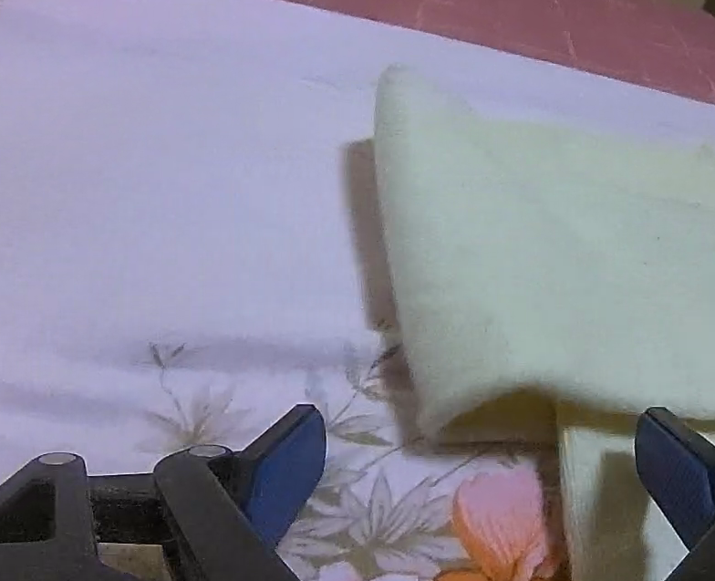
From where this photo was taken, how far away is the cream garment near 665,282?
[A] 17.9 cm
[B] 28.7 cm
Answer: A
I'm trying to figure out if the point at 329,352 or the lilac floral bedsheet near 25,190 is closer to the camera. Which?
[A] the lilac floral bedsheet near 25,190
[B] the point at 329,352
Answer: B
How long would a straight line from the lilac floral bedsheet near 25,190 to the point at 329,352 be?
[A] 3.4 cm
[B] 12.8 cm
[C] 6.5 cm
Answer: B
